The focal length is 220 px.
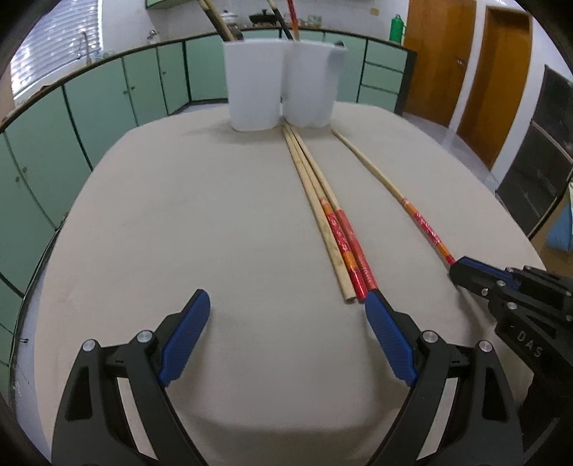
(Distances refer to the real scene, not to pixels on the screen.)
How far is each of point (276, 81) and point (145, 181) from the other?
7.37 inches

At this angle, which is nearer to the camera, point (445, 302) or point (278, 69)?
point (445, 302)

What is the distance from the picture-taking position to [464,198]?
0.655 ft

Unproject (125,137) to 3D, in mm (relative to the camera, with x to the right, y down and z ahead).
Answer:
(-285, -171, 280)

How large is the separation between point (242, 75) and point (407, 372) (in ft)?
0.928

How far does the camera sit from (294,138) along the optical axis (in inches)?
9.56

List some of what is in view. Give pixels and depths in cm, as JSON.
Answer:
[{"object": "cups", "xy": [277, 89], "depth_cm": 22.6}, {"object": "beige table", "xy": [179, 215], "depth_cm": 16.3}]

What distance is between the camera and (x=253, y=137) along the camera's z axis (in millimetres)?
248

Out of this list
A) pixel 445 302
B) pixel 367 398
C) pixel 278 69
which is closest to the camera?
pixel 367 398

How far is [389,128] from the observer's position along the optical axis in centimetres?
30.3

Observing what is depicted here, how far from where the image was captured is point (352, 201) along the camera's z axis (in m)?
0.180

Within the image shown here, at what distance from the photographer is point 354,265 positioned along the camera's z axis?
13.5 centimetres

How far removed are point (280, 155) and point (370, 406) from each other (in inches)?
8.97

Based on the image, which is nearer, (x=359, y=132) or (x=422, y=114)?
(x=359, y=132)

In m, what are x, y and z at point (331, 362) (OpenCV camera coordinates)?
(0.023, 0.068, 0.101)

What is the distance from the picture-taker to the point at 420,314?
0.117 m

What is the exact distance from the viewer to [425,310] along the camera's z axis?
11.8 cm

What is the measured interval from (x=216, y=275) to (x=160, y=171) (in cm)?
15.1
